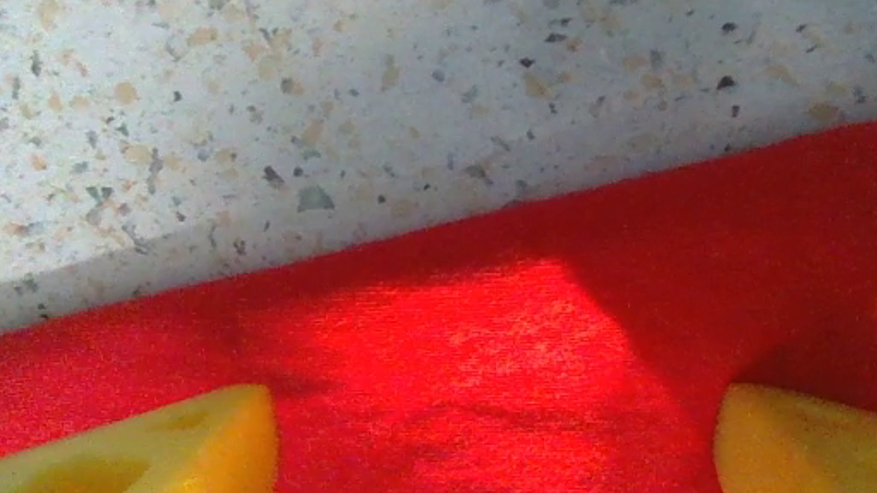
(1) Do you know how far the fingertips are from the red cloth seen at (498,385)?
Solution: 5 millimetres
